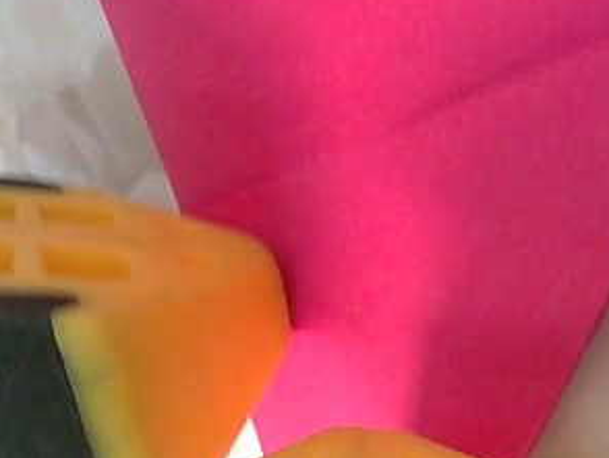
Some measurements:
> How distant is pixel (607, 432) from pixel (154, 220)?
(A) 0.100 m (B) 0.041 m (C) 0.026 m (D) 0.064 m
(D) 0.064 m
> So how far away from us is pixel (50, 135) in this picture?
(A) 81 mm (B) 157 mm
(B) 157 mm
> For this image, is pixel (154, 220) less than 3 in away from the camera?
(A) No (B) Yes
(A) No
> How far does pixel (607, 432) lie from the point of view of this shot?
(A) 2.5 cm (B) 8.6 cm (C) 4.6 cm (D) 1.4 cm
(B) 8.6 cm
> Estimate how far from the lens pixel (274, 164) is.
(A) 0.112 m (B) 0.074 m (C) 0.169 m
(A) 0.112 m
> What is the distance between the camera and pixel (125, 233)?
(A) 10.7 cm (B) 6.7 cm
(A) 10.7 cm
